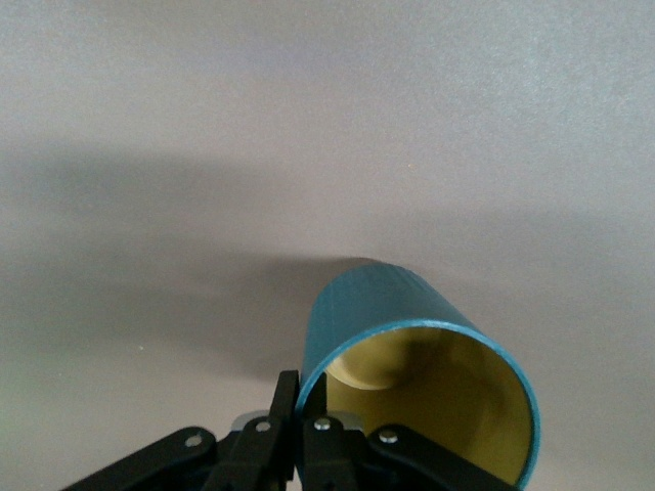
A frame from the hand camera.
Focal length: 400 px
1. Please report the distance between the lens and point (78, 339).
245 mm.
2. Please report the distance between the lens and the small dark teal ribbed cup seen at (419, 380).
214 mm.
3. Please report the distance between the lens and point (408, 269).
229 mm.
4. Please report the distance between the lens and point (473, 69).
197 mm.
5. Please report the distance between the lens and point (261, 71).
197 mm.
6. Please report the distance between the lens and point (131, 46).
194 mm.
